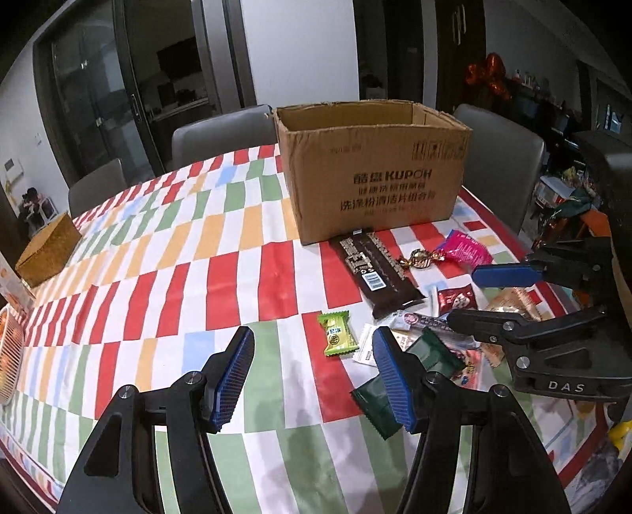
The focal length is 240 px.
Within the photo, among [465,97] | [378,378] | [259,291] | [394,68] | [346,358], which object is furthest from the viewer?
[394,68]

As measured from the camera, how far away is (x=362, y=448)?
15.1cm

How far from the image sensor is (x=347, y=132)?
20.6 centimetres

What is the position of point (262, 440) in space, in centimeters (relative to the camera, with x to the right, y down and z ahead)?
(-4.2, 14.2, 16.1)

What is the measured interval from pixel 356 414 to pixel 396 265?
159 mm

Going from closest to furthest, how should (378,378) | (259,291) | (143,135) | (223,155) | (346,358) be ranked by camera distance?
(378,378), (346,358), (259,291), (223,155), (143,135)

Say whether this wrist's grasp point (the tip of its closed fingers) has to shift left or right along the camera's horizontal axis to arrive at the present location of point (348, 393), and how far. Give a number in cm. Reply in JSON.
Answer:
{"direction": "right", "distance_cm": 3.0}

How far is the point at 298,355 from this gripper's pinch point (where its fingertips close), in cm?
9.6

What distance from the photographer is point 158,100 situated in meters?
2.394

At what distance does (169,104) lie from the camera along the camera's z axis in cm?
248.6

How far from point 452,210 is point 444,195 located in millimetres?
41

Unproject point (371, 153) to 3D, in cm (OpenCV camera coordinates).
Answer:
(6.1, -11.9, 22.7)

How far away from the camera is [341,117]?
0.315 m

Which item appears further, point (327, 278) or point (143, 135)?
point (143, 135)

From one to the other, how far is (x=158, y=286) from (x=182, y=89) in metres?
3.696

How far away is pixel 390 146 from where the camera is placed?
22.3 centimetres

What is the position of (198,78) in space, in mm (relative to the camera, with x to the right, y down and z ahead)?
(-1575, -2619, 2304)

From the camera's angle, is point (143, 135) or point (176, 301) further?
point (143, 135)

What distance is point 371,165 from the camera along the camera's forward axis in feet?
0.782

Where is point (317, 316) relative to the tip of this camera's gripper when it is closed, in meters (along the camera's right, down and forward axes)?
(0.004, 0.011, 0.100)

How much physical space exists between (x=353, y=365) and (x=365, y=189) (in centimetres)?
18.7

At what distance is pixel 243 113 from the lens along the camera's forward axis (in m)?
0.653

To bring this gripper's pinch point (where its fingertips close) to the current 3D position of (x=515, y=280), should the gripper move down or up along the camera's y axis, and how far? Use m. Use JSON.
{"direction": "up", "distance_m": 0.026}

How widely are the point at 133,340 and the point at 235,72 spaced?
140.5cm

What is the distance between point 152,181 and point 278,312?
63.8cm

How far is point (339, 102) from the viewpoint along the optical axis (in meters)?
0.299

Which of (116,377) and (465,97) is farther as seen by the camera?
(465,97)
